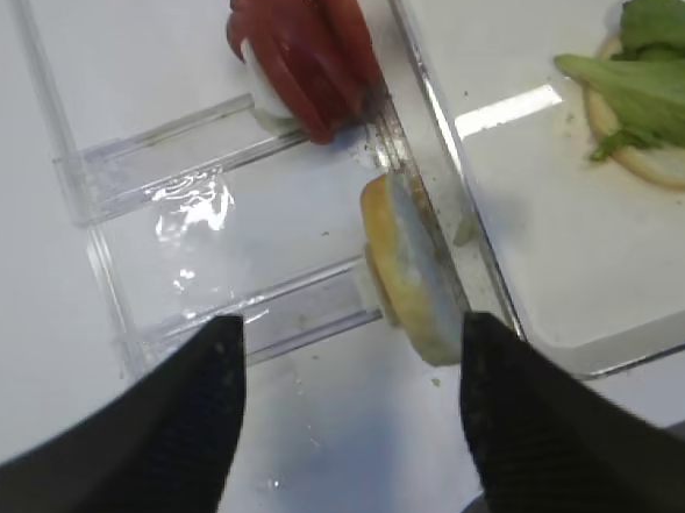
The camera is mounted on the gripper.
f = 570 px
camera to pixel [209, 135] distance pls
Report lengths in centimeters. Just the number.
30.9
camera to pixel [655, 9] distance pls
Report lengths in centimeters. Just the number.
26.0
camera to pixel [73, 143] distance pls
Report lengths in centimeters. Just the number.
31.6
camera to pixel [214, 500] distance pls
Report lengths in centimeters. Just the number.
10.2
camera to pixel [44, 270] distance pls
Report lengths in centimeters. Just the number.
31.6
